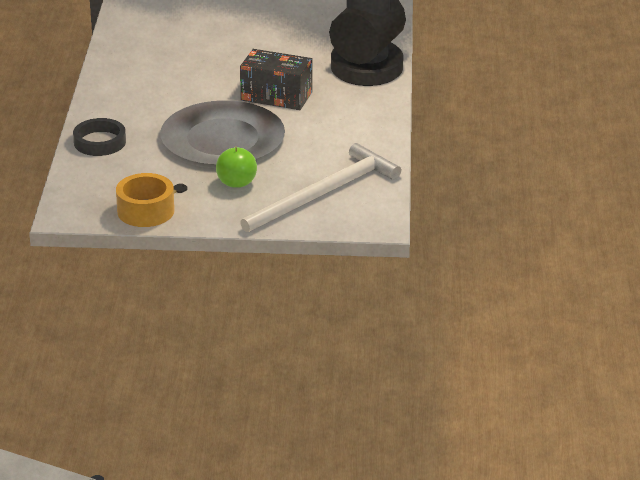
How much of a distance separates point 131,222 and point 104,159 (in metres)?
0.228

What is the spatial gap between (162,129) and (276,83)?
241mm

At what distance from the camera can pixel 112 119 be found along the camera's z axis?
11.385 feet

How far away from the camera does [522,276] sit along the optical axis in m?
4.603

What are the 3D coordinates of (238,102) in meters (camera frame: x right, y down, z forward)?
(-0.156, -0.263, 3.544)

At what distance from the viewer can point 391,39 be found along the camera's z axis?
3623 mm

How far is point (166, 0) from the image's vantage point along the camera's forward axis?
392.8cm

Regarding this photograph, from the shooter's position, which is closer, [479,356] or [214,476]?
[214,476]

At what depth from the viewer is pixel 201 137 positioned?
3.456 m

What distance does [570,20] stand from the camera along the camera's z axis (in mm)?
5737

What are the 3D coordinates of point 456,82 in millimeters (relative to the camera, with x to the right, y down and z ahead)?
(398, -460, 5412)

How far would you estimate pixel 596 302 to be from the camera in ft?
14.811

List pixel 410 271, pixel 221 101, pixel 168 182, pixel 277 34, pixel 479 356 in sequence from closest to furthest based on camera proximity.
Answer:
pixel 168 182 → pixel 221 101 → pixel 277 34 → pixel 479 356 → pixel 410 271

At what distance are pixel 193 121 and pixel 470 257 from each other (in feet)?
4.435

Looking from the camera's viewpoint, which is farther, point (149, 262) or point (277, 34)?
point (149, 262)

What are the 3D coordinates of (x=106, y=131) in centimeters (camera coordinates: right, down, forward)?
(-40.1, -20.4, 347.8)

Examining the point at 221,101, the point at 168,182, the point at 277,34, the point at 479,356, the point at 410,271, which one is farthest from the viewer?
the point at 410,271

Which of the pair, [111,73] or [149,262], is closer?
[111,73]

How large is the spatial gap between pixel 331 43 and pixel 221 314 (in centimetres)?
105.0

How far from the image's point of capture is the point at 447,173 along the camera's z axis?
4.999 metres

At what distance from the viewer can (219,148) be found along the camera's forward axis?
342.4cm

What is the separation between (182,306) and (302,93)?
1.091 m

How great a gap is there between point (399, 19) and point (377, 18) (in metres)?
0.074
